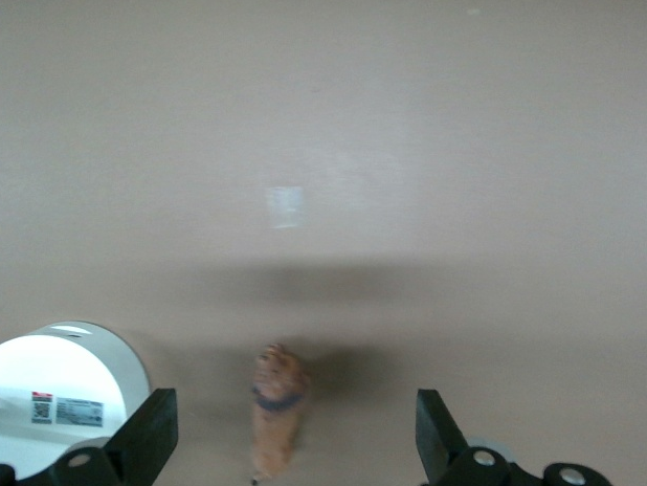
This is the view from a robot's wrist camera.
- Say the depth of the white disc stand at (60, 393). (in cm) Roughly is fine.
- 28 centimetres.
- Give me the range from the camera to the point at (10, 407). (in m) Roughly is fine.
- 0.28 metres.
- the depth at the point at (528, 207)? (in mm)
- 297 millimetres.
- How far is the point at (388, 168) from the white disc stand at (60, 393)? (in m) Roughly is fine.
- 0.28 metres.
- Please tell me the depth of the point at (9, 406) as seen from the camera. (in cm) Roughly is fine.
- 28 centimetres.
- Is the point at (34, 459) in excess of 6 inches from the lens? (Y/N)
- Y.
